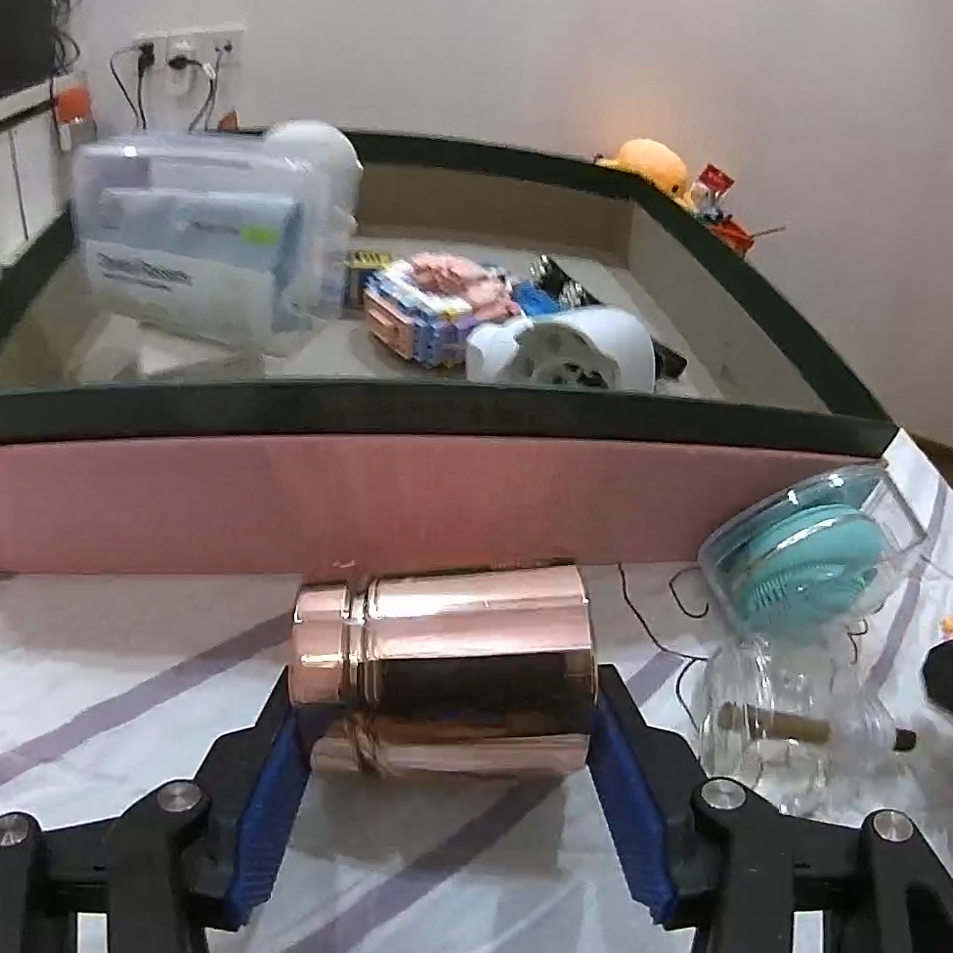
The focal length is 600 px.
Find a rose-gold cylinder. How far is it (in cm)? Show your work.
Location: (455, 640)
Edge pixels: (293, 658), (591, 637)
Apparent span = √((591 - 293)² + (658 - 637)²) = 299 px
Actual span ≈ 5.1 cm
Distance = focal length · actual span / apparent span = 600 · 5.1 / 299 = 10.2 cm
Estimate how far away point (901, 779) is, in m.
0.131
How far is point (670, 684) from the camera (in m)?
0.148
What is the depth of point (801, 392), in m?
0.188
